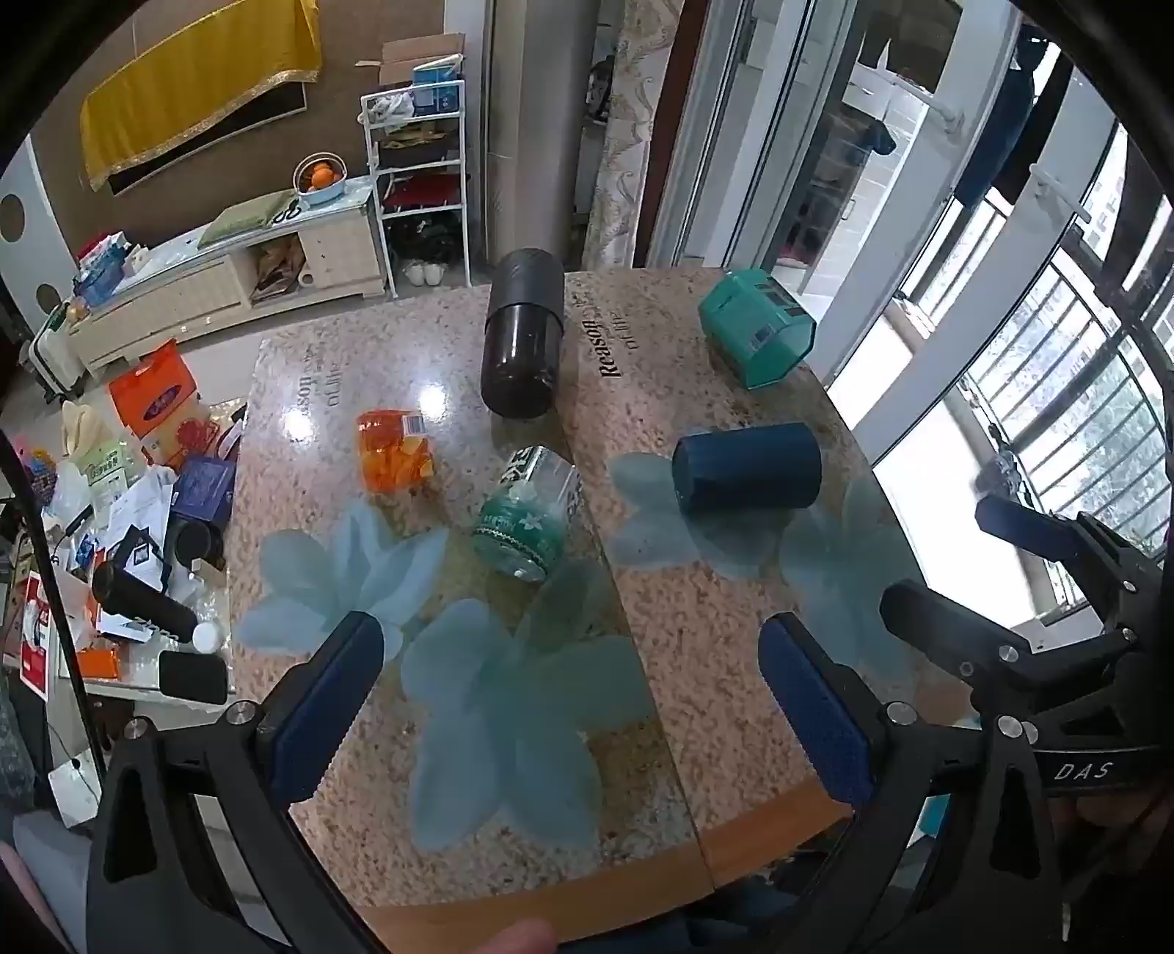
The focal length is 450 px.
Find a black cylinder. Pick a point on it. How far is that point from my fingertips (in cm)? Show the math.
Where the fingertips would meet: pixel (576, 605), depth: about 13.1 cm
Black cylinder: pixel (523, 326), depth: about 37.5 cm
Forward = object depth - fingertip depth = 37.5 - 13.1 = 24.4 cm
Right of the fingertips: about -4.7 cm
Down from the fingertips: about -17.6 cm
Total distance = sqrt(forward^2 + right^2 + down^2) = sqrt(24.4^2 + (-4.7)^2 + (-17.6)^2) = 30.5 cm
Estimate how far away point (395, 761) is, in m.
0.261
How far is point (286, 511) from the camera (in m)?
0.342
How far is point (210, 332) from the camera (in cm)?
141.9
